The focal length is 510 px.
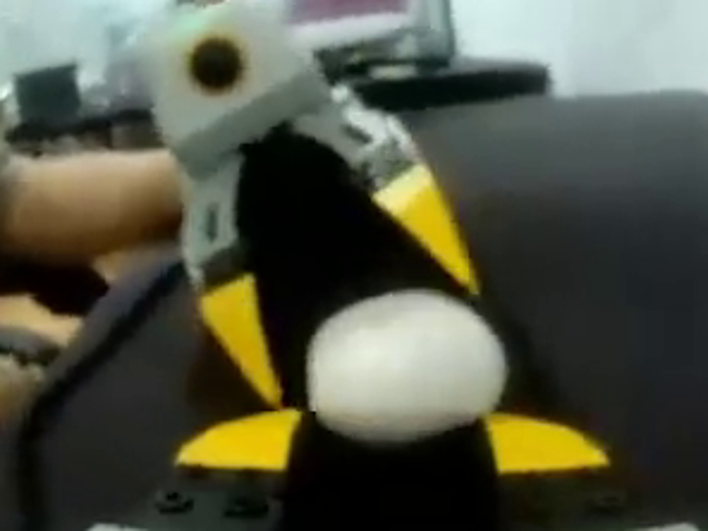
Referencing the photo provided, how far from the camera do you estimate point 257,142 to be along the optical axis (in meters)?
0.224

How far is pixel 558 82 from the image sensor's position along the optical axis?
3.973 ft

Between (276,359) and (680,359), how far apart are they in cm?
12.6

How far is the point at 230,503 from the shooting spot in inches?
3.06

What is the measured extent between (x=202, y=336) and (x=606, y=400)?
148mm

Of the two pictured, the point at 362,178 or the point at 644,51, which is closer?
the point at 362,178

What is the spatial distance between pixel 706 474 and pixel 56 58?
3320 mm

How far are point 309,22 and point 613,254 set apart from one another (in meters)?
0.686

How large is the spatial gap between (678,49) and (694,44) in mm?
52

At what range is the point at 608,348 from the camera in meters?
0.151

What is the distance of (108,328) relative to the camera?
208mm

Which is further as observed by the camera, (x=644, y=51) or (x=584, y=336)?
(x=644, y=51)

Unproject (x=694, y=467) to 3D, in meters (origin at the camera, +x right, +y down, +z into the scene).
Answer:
(0.081, 0.054, 0.098)

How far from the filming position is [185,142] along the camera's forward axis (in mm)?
212

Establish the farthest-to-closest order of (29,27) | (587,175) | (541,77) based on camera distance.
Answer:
(29,27)
(541,77)
(587,175)

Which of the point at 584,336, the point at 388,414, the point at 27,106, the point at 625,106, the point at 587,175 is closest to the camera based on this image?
the point at 388,414

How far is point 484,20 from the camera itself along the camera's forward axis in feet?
5.516

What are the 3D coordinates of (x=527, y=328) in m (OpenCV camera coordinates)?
(0.060, 0.024, 0.171)

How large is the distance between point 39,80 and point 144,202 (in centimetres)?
223.4

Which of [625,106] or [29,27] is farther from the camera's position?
[29,27]

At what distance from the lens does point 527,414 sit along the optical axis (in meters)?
0.132

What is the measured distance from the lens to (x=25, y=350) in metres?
0.449

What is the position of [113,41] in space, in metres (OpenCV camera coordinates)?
(-1.427, -1.232, 2.500)
